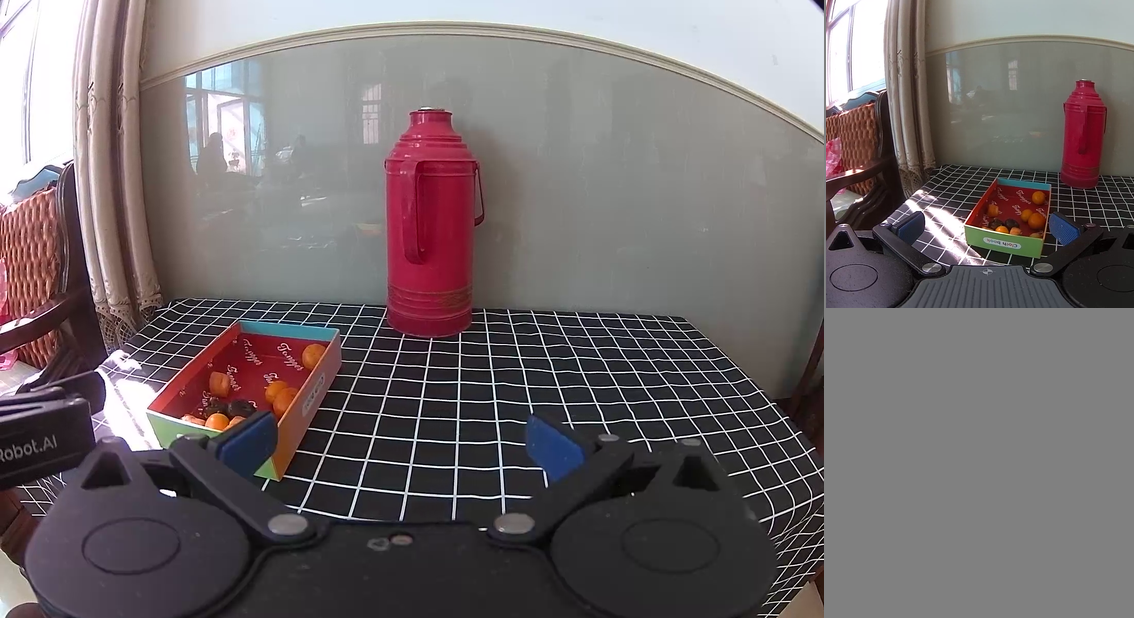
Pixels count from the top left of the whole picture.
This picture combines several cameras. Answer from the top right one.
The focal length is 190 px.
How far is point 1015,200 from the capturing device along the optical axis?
0.541 meters

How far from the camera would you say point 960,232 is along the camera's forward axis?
0.424m

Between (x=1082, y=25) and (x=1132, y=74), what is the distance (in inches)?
10.86

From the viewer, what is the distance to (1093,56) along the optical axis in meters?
0.560

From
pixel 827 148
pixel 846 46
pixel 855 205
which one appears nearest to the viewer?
pixel 855 205

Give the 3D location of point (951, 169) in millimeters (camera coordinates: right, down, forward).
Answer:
(-121, 65, 812)

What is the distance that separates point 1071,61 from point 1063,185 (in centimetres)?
47.2

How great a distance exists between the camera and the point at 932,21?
2.424 feet

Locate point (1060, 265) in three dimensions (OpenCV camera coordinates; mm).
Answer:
(30, 41, 57)

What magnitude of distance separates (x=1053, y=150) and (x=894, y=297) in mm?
750

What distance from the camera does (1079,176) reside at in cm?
56.9

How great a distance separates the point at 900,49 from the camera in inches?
25.81

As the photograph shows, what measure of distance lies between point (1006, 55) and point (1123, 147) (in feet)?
1.949

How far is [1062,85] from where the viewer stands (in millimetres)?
640

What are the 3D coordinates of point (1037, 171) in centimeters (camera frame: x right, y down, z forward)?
(22.9, 6.8, 73.5)

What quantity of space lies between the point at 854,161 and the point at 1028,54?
1016 millimetres

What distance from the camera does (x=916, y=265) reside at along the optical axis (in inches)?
2.35

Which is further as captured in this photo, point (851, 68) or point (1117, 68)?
point (851, 68)

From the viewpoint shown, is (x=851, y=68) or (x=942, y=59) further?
(x=851, y=68)

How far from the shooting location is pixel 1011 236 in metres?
0.328

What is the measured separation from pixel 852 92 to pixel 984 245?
1.450 meters

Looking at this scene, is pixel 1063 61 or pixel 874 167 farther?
pixel 874 167

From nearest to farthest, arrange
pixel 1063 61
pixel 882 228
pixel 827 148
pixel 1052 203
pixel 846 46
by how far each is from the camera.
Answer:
1. pixel 882 228
2. pixel 1052 203
3. pixel 1063 61
4. pixel 827 148
5. pixel 846 46
